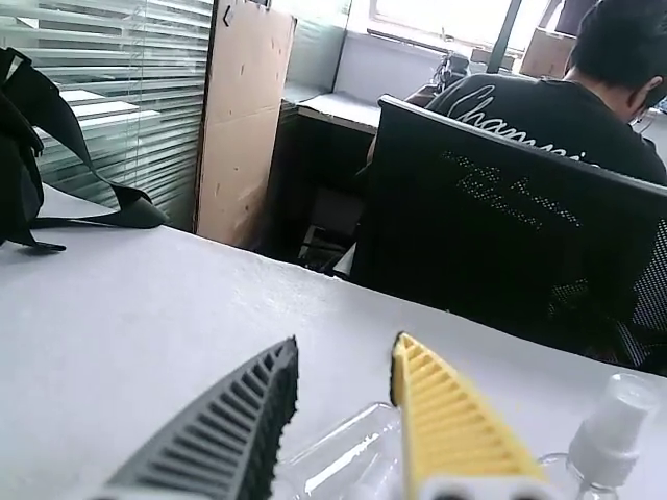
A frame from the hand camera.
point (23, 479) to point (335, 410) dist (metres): 0.159
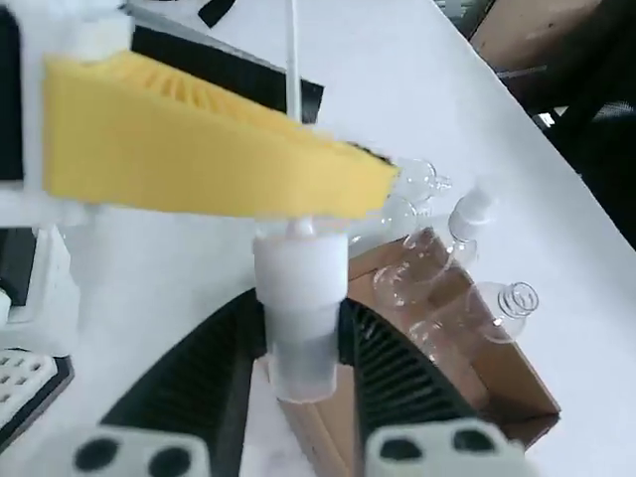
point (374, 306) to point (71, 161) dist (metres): 0.298
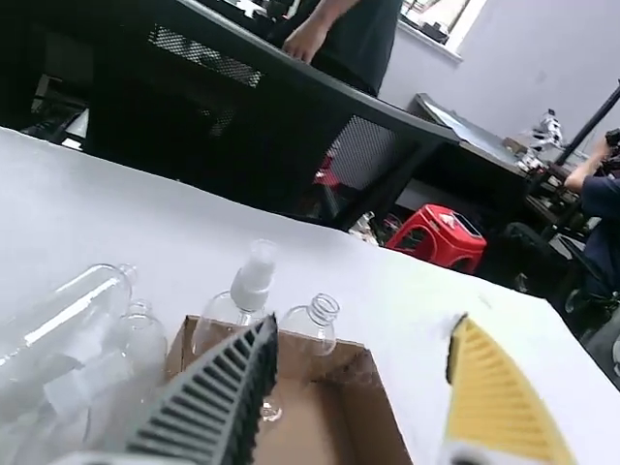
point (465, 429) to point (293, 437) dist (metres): 0.247
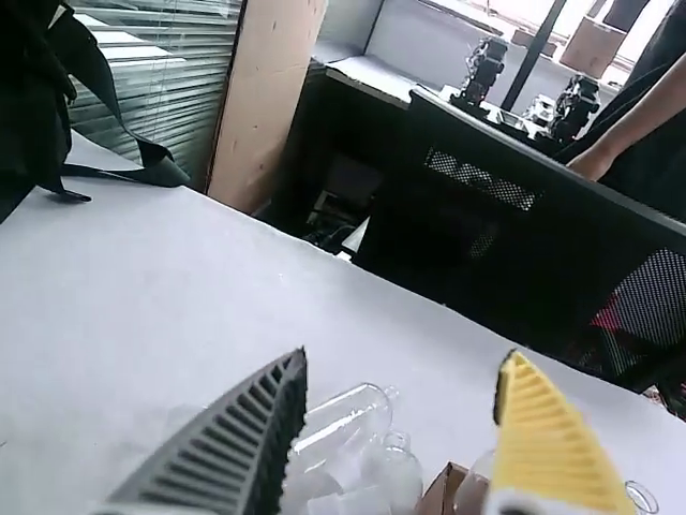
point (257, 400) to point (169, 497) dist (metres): 0.025
